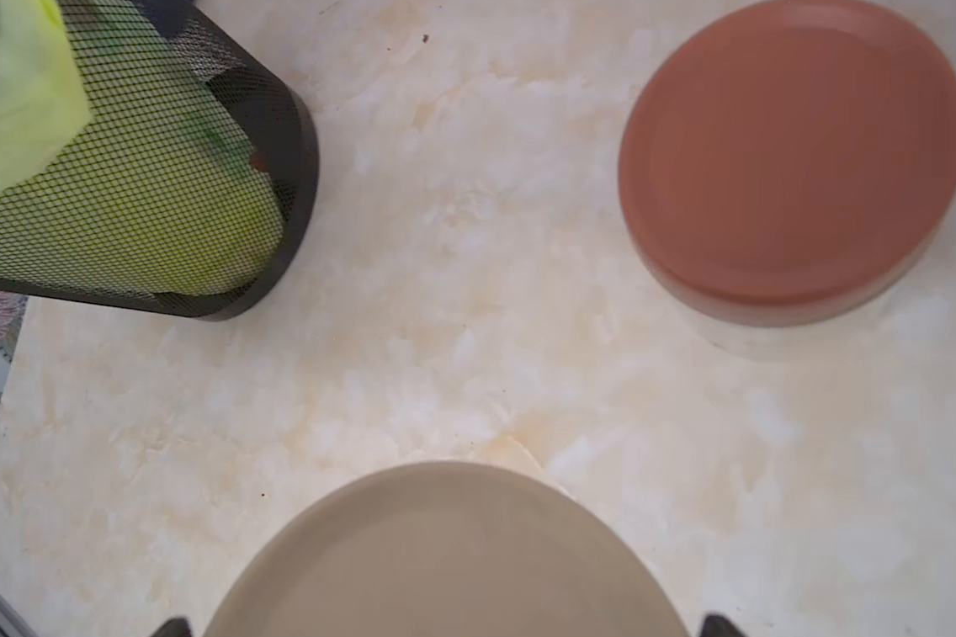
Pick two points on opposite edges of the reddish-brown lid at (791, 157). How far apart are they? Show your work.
True span ≈ 8.1 cm
Opposite edges: (672, 54), (913, 263)
Apparent span = √((913 − 672)² + (263 − 54)²) = 319 px
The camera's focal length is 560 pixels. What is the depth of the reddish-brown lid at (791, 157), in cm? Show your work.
Distance from the camera = focal length × true span ÷ apparent span = 560 × 8.1 ÷ 319 = 14.2 cm
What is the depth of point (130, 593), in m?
0.44
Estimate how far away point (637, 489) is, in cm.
26.2
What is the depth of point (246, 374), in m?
0.41
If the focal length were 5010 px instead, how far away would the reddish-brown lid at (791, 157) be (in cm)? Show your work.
Distance from the camera = focal length × true span ÷ apparent span = 5010 × 8.1 ÷ 319 = 127.2 cm
